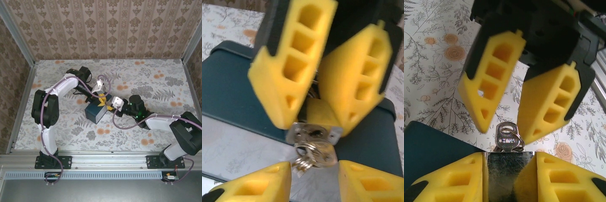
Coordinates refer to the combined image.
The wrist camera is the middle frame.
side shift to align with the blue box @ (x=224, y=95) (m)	left by 0.06
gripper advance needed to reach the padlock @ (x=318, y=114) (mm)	13
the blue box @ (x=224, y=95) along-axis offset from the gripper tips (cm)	3
